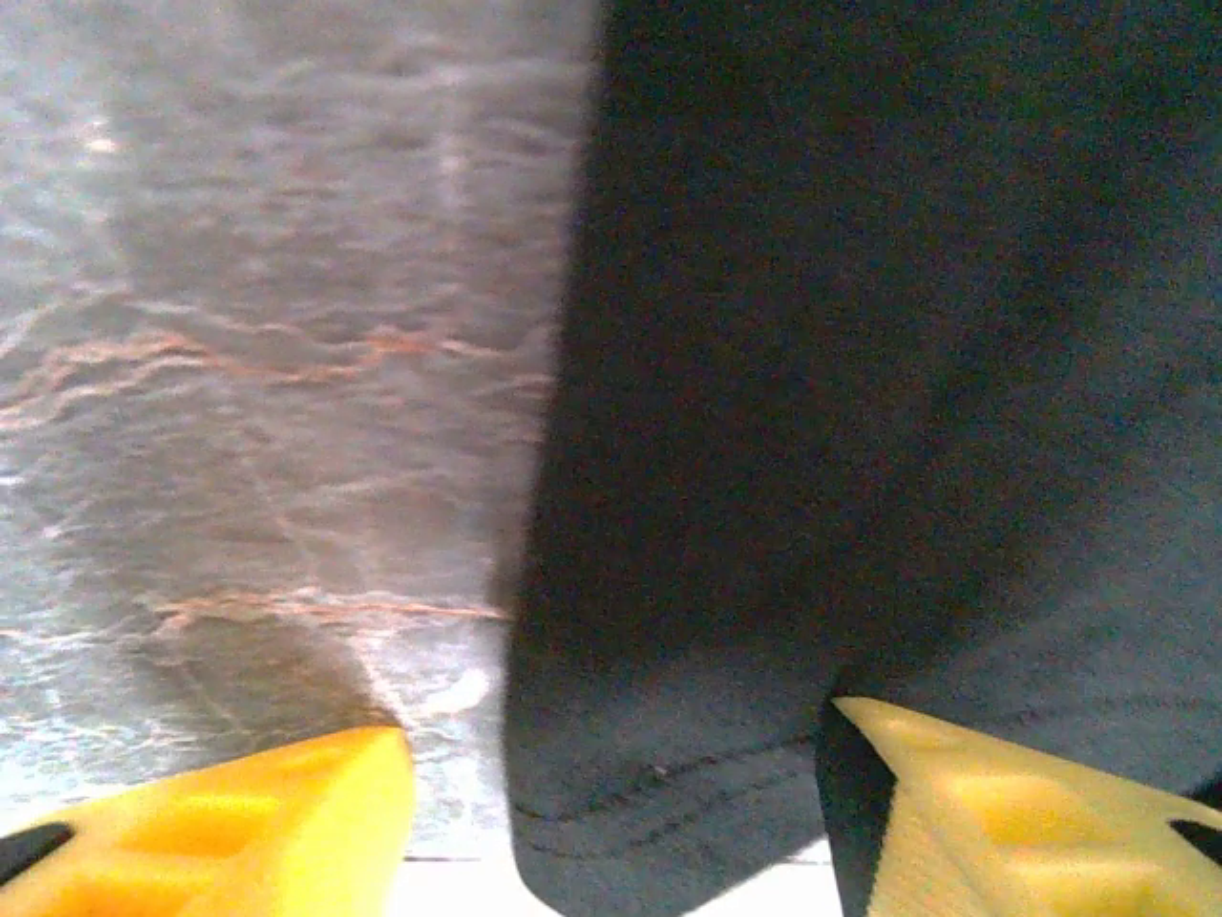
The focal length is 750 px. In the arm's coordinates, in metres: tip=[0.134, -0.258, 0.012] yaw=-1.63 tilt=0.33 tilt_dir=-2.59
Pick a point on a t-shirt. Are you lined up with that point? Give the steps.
T-shirt: at (879, 383)
Going straight down, the gripper lands at: (609, 731)
Offset right in the image: about 0.025 m
Offset up in the image: about 0.049 m
Image right, in the arm's axes = (cos(yaw), sin(yaw)) = (cos(-1.63), sin(-1.63)) = (-0.059, -0.998)
Image up, in the arm's axes = (-sin(yaw), cos(yaw)) = (0.998, -0.059)
Move = offset right * image right + offset up * image up = 0.025 * (-0.059, -0.998) + 0.049 * (0.998, -0.059) = (0.047, -0.028) m
Target = tip + move = (0.134, -0.258) + (0.047, -0.028) = (0.181, -0.286) m
Distance to move = sqrt(0.047^2 + (-0.028)^2) = 0.055 m
Lined up (within 0.02 m)? 0.055 >= 0.02, so no
